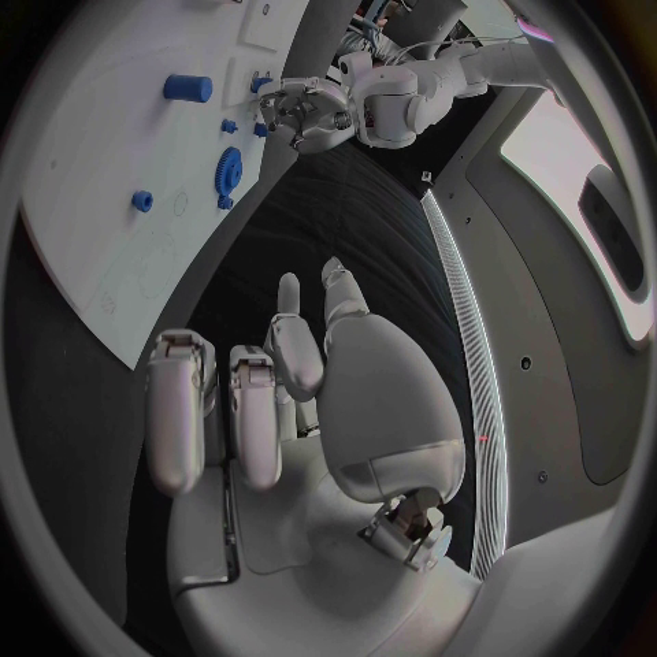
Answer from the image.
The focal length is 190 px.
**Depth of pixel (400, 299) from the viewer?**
roughly 1064 millimetres

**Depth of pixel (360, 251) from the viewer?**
roughly 1058 millimetres

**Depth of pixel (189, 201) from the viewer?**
roughly 172 millimetres

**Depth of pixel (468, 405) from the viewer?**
roughly 1030 millimetres

